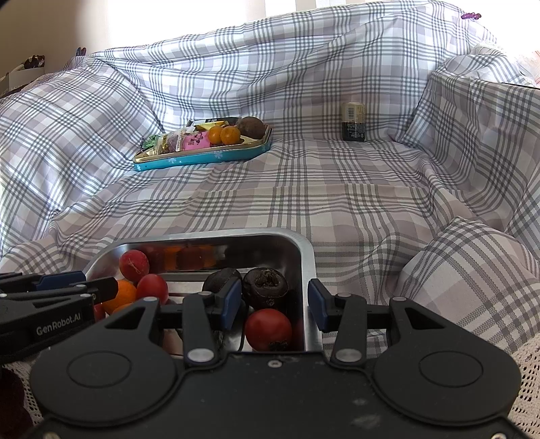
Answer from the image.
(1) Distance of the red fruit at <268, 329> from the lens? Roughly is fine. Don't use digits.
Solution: one hundred fifty-nine millimetres
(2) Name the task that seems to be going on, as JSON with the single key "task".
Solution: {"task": "picking up or placing round, fruit-like items in a container"}
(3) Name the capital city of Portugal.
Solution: Lisbon
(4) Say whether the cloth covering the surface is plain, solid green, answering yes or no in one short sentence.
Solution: No, the cloth has a plaid pattern.
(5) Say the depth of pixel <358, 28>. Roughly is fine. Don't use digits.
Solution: four hundred thirty-one millimetres
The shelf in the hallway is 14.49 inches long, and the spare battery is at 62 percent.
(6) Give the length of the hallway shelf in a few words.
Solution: 14.49 inches
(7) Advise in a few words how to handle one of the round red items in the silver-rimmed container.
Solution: Grip it gently around its sides.
